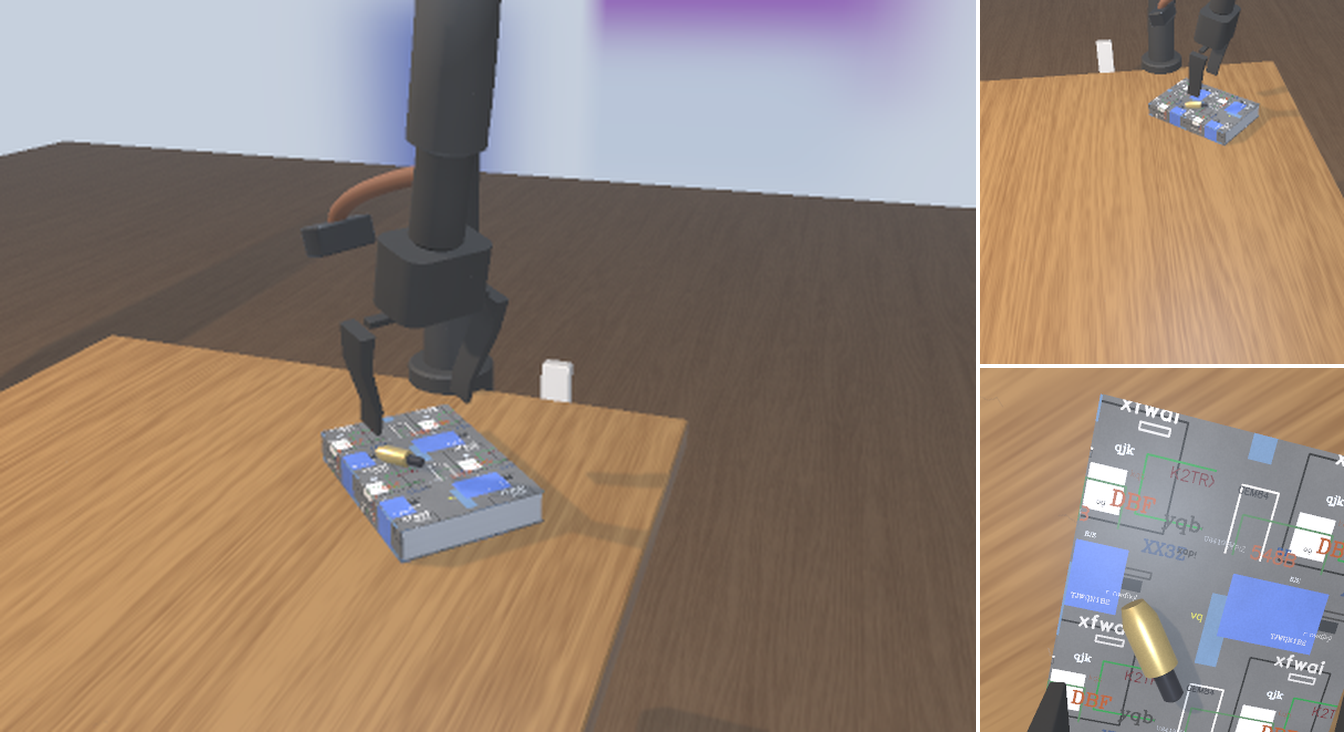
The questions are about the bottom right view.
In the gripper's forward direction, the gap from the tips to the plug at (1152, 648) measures 3.3cm.
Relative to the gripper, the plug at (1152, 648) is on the left.
